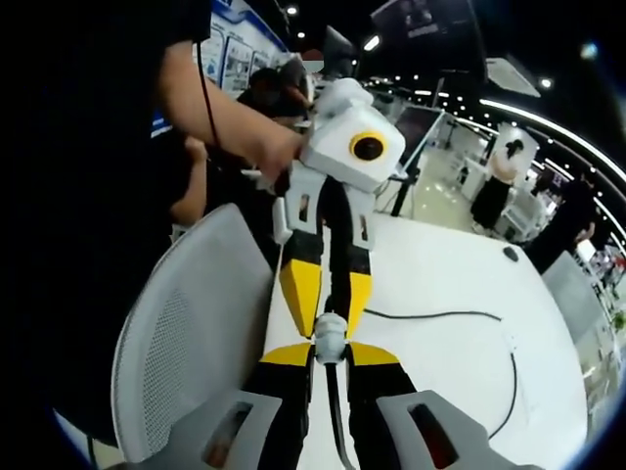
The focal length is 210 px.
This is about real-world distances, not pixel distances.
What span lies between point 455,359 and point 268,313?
38.1 cm

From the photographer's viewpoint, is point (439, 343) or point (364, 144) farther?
point (439, 343)

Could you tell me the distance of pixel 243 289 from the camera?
32.4 cm

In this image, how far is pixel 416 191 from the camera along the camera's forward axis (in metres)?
3.069

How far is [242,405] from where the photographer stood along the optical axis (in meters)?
0.046

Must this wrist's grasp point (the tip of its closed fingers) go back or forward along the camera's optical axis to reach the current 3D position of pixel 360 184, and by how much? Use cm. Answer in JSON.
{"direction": "forward", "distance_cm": 4.2}

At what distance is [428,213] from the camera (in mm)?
2569

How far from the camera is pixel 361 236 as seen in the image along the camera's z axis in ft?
0.544

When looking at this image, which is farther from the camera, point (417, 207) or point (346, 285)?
point (417, 207)

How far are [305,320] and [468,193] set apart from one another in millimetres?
4308

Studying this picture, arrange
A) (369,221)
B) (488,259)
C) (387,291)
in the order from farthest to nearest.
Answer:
(488,259) → (387,291) → (369,221)

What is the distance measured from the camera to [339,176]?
16.2 cm

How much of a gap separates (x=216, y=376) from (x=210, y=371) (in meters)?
0.014

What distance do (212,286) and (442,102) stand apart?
21.394 feet

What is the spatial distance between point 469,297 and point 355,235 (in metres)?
0.482

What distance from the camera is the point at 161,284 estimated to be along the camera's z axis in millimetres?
181

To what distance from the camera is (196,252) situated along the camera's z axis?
237mm

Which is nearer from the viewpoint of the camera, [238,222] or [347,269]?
[347,269]

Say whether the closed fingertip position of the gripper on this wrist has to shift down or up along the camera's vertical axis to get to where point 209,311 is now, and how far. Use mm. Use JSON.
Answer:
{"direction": "down", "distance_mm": 34}

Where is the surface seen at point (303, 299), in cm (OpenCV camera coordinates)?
(-1.2, 3.5, 12.8)

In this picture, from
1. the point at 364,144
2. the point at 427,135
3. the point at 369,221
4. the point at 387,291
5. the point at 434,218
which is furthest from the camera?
the point at 434,218

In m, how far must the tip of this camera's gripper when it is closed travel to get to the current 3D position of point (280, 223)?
0.084

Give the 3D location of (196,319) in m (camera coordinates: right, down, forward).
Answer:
(-0.166, 0.101, 0.222)

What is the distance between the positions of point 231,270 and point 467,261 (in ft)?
2.179

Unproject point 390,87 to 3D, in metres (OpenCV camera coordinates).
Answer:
(1.795, -4.092, 4.082)

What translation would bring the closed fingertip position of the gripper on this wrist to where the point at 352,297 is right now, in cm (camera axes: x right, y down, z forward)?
(1.7, -2.4, 1.7)

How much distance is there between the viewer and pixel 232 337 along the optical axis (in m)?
0.276
